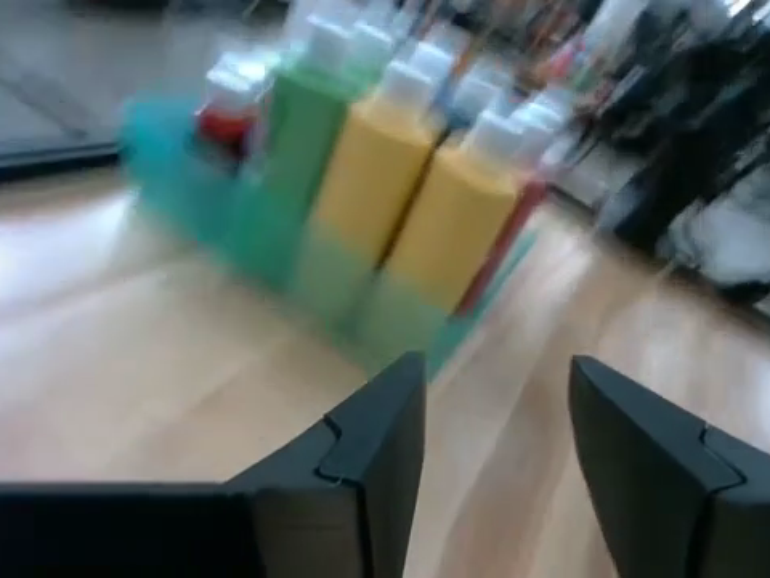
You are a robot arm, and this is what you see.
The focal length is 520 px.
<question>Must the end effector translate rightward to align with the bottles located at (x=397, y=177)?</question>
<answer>No.</answer>
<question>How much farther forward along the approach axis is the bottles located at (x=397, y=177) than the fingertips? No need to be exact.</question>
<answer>About 19 cm.</answer>
